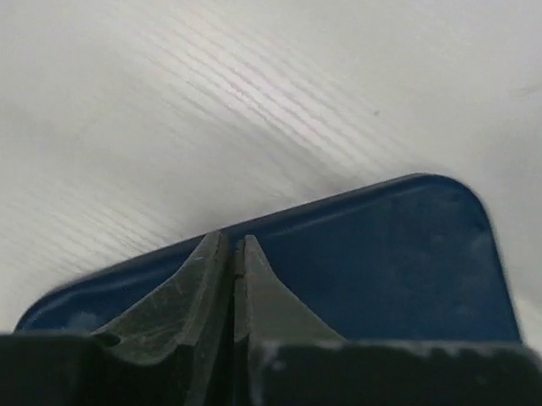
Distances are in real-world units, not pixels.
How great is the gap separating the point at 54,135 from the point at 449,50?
0.511ft

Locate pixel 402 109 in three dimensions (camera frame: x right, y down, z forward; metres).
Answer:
(0.051, -0.037, 0.200)

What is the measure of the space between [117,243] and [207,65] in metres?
0.077

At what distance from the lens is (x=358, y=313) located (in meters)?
0.193

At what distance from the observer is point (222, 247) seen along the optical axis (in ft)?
0.418

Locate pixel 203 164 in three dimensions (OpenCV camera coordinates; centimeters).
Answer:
(-2.6, -1.5, 19.6)

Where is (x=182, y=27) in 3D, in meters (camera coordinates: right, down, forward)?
(-0.034, -0.066, 0.190)

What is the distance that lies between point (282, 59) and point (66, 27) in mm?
82

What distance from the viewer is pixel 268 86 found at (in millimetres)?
195

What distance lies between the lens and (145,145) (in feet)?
0.633

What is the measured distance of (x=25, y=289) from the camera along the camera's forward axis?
19.4 cm

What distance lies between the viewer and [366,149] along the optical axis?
7.90 inches

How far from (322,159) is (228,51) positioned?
0.055 meters

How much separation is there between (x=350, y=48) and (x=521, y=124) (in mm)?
75

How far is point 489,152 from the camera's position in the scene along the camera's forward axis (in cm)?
20.5

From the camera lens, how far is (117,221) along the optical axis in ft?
0.640

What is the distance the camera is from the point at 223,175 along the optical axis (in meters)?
0.197

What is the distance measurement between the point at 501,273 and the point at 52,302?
169mm
